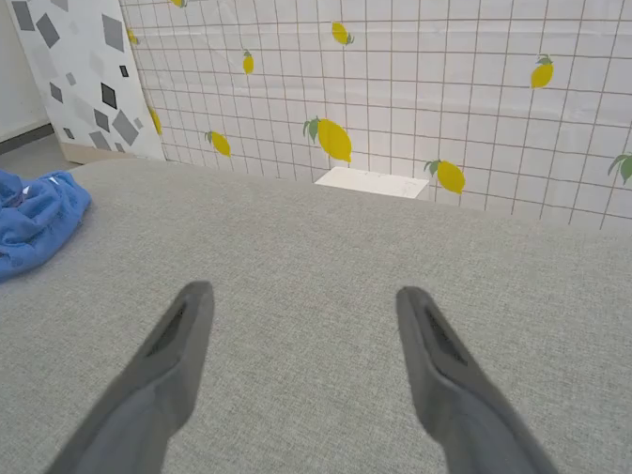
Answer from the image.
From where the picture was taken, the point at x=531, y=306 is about 29.0 centimetres away.
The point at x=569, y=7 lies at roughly 70.3 centimetres from the camera.
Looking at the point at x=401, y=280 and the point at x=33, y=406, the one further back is the point at x=401, y=280.
